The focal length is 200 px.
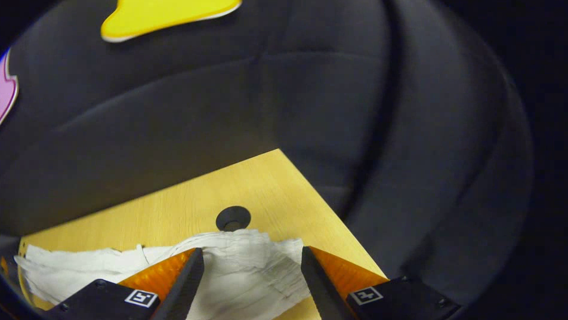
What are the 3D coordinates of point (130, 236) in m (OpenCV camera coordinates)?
(-0.250, 0.146, 0.218)

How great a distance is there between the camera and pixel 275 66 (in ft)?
0.80

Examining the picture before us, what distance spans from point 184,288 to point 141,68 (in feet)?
0.84

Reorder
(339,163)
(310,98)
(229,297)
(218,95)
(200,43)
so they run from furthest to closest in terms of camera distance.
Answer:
(339,163) → (310,98) → (218,95) → (200,43) → (229,297)

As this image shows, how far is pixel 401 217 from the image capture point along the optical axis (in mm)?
391

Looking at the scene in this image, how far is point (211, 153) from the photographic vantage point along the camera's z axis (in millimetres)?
299

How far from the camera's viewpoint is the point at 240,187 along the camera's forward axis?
29.8cm

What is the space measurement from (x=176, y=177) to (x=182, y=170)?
22 mm

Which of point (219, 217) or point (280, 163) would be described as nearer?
point (219, 217)

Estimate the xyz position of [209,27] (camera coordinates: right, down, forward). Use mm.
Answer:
(-78, -186, 165)

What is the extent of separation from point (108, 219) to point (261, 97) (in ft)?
1.30

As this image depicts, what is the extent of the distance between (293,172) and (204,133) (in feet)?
0.52

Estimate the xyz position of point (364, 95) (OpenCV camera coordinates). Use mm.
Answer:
(161, -140, 330)

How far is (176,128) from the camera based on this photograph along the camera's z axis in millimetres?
238

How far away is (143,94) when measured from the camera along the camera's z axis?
0.18 meters

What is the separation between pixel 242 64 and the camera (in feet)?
0.73

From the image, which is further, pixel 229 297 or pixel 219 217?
pixel 219 217

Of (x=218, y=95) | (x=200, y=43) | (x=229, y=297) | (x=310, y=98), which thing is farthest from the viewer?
(x=310, y=98)

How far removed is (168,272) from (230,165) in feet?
0.86

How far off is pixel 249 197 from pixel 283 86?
198 mm

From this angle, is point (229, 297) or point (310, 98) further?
point (310, 98)

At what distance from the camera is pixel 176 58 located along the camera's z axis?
17.4cm

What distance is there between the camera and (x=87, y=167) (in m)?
0.19
